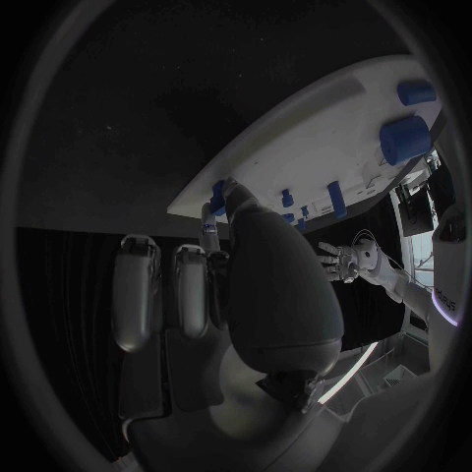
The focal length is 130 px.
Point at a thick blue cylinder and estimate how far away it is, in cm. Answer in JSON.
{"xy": [334, 191], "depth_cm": 13.6}
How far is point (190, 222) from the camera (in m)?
0.244
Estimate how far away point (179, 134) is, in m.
0.082
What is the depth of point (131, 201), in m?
0.133
